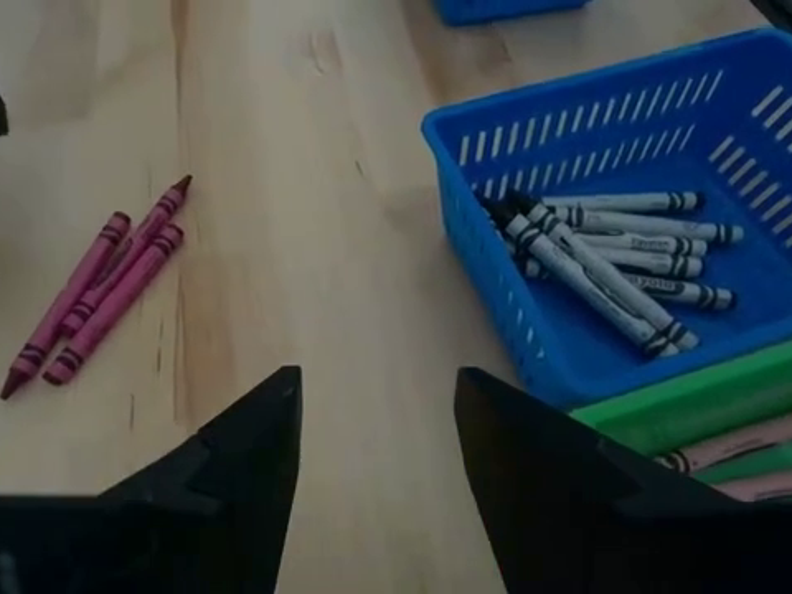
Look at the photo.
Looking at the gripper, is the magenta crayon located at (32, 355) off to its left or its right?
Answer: left
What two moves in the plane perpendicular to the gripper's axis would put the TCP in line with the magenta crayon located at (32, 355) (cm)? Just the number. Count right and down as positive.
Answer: (-13.0, 3.6)
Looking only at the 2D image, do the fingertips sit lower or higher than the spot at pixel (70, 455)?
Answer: higher
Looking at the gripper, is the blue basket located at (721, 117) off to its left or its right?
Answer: right
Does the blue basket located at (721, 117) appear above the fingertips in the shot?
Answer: yes
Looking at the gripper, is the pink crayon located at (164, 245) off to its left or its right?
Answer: left
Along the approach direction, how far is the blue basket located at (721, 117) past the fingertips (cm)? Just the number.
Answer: 14.4
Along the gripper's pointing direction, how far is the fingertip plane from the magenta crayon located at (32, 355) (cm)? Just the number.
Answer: 9.2
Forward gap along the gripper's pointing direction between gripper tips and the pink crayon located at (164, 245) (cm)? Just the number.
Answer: 12.9
